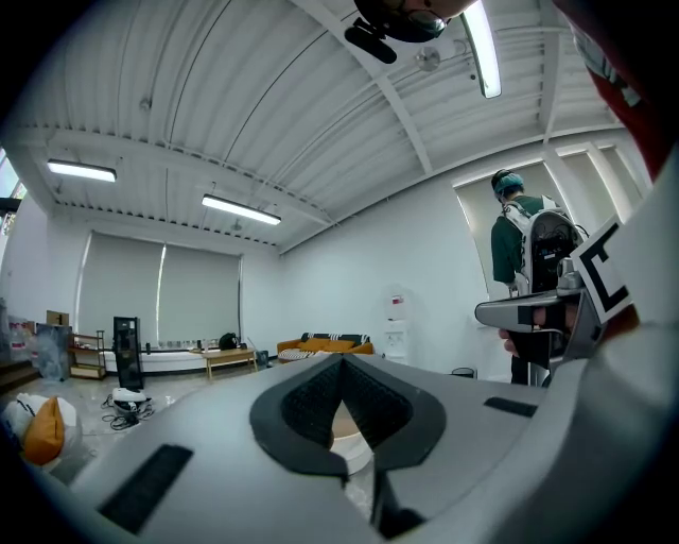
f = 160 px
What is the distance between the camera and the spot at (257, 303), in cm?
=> 335.0
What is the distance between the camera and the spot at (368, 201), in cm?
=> 238.7
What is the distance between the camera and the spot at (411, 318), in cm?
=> 191.8
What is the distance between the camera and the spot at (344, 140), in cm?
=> 150.6
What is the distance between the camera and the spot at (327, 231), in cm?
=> 310.1
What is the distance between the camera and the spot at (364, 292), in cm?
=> 240.9
